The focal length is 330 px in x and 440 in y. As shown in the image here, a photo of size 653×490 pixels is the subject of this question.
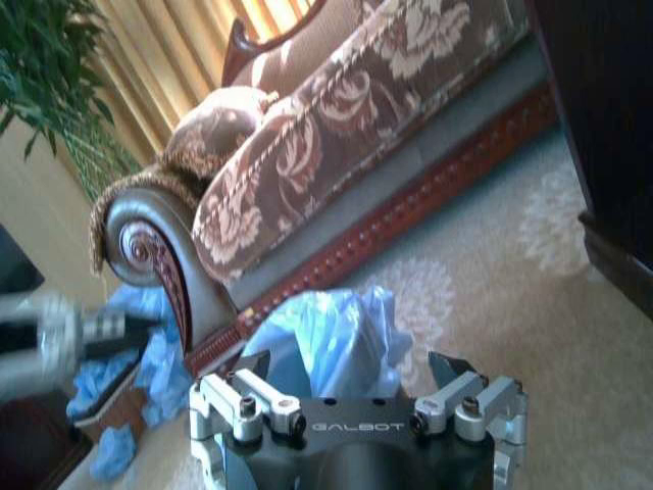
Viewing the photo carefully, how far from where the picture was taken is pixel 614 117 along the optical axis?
1.579 ft

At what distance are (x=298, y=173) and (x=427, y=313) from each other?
40.6 cm

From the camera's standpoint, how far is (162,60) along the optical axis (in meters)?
2.422

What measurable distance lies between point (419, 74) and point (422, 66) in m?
0.013

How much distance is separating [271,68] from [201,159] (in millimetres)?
815

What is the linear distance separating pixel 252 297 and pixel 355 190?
1.386ft

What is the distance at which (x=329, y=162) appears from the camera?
32.46 inches

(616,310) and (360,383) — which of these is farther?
(616,310)

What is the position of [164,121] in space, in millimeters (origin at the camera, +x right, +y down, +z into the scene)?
(-1295, -754, 2589)

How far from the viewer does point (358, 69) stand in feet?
2.531

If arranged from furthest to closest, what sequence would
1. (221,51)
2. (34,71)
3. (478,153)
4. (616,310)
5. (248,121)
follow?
(221,51)
(34,71)
(248,121)
(478,153)
(616,310)

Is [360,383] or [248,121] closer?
[360,383]

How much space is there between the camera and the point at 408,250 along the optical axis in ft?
3.338

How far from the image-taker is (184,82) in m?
2.491

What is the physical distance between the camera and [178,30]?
234.3cm

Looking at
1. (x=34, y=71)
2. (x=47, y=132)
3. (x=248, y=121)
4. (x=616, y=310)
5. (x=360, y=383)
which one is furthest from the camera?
(x=47, y=132)

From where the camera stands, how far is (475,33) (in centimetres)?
70.8

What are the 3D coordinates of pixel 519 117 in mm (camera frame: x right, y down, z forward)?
(474, -248, 824)

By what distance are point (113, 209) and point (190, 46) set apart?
1.735 m

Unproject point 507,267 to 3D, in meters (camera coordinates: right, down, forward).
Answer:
(0.375, 0.028, 0.699)

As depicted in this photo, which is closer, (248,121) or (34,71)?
(248,121)

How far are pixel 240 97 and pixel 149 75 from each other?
1.567m

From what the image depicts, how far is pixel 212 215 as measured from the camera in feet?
3.020
